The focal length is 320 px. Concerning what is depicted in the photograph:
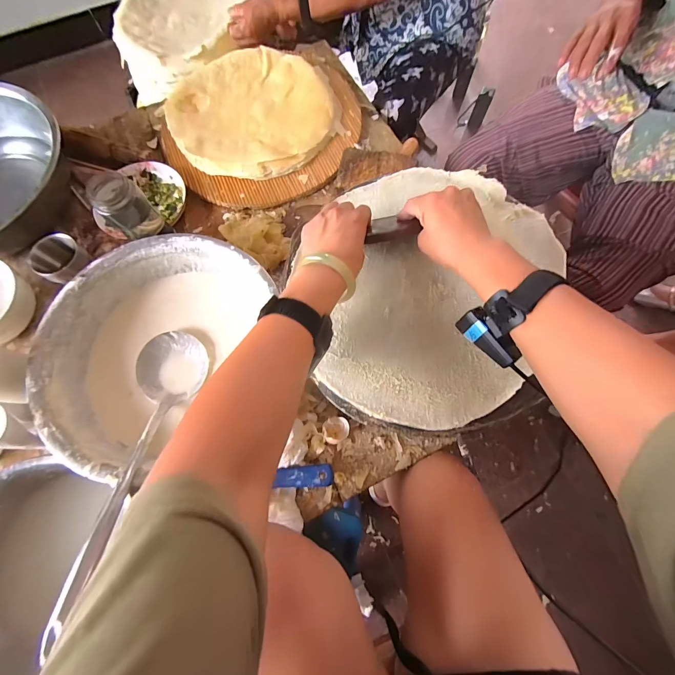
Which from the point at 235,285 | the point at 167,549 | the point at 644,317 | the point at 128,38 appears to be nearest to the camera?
the point at 167,549

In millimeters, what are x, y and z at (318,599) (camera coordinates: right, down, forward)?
(-18, 252, 308)

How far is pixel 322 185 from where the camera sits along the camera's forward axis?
25.68 inches

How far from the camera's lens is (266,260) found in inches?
23.37

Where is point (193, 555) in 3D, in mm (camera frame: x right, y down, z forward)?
(-72, 109, 161)

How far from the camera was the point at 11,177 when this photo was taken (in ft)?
2.167

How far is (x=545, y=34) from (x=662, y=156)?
1259 mm

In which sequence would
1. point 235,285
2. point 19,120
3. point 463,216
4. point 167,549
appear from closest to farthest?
1. point 167,549
2. point 463,216
3. point 235,285
4. point 19,120

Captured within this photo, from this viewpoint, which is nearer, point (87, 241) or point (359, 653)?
point (359, 653)

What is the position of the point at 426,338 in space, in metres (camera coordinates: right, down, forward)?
(0.110, 0.001, 0.397)

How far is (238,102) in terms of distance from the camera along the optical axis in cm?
69.4

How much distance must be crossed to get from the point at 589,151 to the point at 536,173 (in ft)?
0.324

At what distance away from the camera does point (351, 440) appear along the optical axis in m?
0.510

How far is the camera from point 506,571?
40.3 cm

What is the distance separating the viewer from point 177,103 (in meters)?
0.671

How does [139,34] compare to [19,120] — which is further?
[139,34]

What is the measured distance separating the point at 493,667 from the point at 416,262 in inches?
18.76

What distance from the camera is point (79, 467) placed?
16.23 inches

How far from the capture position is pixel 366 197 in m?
0.470

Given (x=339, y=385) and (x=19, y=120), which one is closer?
(x=339, y=385)

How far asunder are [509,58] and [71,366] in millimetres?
1916

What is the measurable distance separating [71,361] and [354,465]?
464mm

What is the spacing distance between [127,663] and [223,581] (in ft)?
0.152
